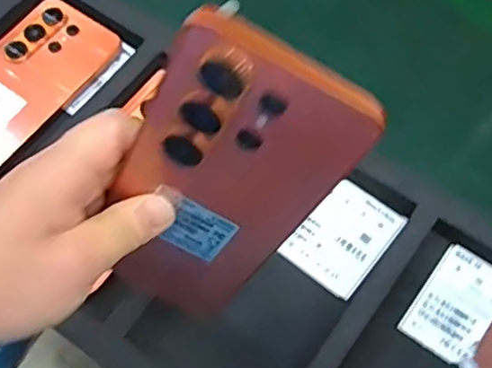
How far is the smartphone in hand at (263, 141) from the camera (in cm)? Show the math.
Endpoints: (291, 47), (144, 294)
Physical span ≈ 12.4 cm
Span in the image = sqrt((291 - 144)^2 + (294 - 47)^2) = 287 px
Focal length ≈ 610 px
Distance = focal length * physical span / span in the image = 610 * 12.4 / 287 = 26.4 cm
